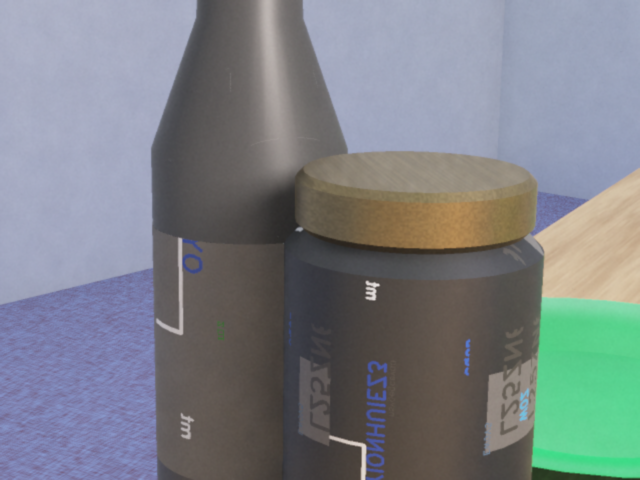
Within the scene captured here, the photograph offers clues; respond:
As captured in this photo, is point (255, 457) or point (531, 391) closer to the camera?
point (531, 391)

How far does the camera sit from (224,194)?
349 mm

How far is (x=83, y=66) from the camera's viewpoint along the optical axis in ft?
10.229

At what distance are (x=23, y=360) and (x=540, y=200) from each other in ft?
7.424

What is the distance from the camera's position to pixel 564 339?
2.017ft

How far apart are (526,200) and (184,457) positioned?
13.9cm

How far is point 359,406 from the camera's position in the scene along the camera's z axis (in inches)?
11.84

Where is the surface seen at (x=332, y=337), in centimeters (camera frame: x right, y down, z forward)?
(0.3, 2.4, 30.1)

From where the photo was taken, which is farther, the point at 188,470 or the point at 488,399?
the point at 188,470

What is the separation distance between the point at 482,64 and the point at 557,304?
3886 mm

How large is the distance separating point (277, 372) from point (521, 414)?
81mm

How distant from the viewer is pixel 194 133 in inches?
13.82

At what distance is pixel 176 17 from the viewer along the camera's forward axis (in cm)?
332.1

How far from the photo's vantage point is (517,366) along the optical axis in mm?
306

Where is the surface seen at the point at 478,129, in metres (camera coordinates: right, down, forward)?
(0.580, -0.404, 4.494)

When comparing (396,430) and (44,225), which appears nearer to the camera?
(396,430)

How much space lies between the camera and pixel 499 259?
0.298 metres
